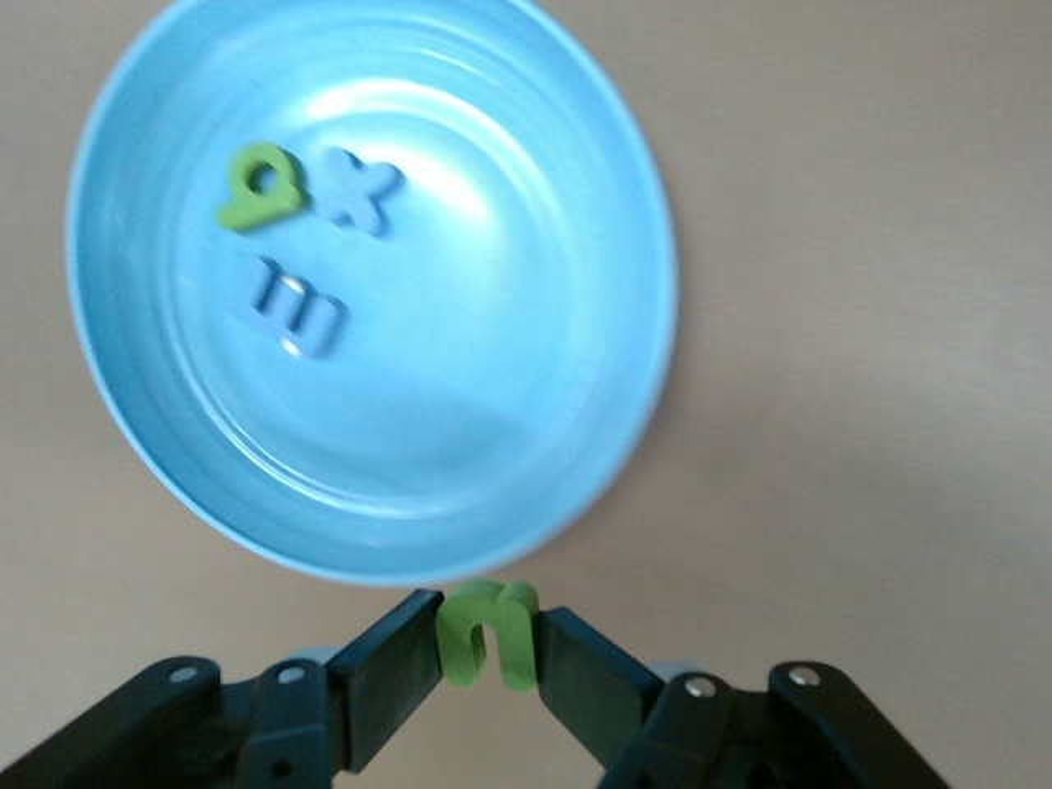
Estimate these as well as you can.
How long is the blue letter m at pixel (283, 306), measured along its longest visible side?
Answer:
3.4 centimeters.
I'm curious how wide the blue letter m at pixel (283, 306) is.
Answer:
2.3 centimeters.
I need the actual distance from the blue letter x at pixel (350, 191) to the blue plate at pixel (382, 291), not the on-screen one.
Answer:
3.4 centimeters.
